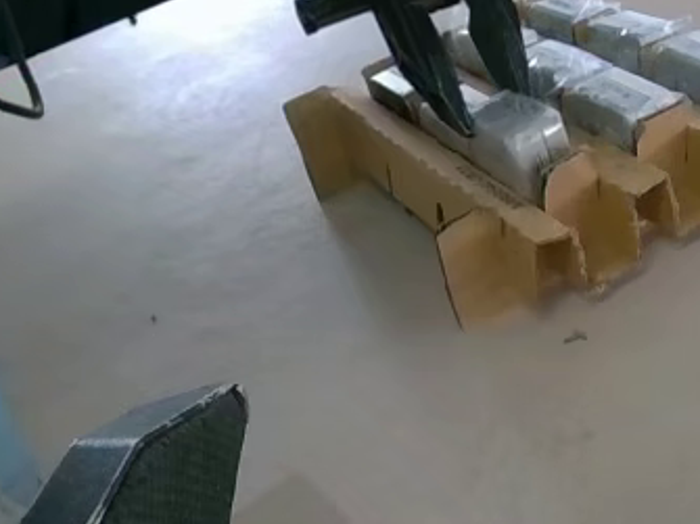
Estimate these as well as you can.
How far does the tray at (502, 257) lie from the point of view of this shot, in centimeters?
About 30.1 centimeters from the camera.
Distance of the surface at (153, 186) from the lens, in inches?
I'd say 18.8 inches.
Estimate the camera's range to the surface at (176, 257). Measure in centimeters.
Around 41.3 centimeters.
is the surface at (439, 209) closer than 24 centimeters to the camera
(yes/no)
no
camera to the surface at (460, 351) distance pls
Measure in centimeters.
Close to 30.1 centimeters.
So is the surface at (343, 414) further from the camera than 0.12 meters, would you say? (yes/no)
yes
